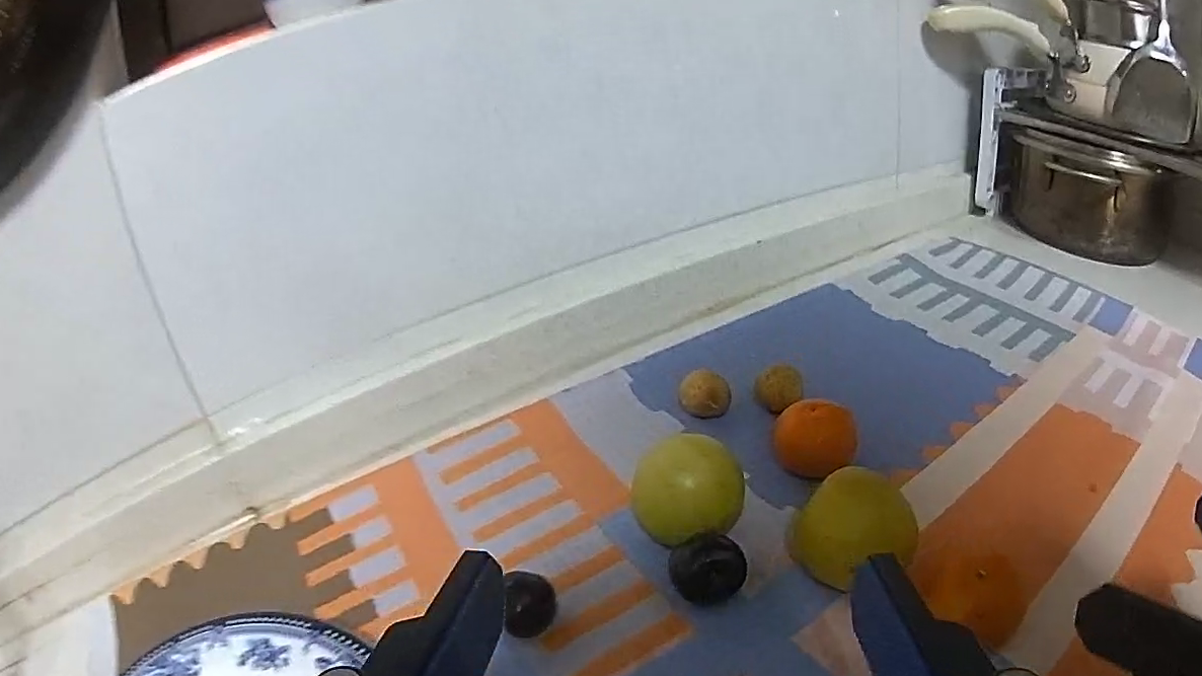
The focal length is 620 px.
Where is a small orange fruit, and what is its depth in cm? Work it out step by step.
Location: (816, 437)
Edge pixels: (772, 439), (856, 439)
Apparent size = 856 - 772 = 84 px
True size: about 4.0 cm
Distance from the camera = focal length * true size / apparent size = 620 * 4.0 / 84 = 29.5 cm
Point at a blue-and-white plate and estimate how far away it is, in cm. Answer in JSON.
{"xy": [247, 661], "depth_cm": 20.4}
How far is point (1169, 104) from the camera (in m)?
0.39
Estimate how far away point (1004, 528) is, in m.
0.25
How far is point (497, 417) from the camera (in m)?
0.35
